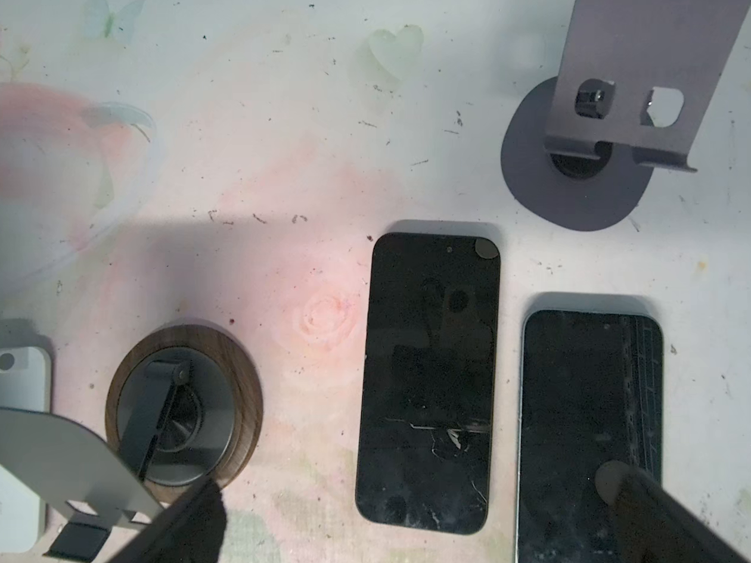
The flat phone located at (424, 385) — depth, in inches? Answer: It's 8.8 inches away.
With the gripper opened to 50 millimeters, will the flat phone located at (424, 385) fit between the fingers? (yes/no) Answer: No.
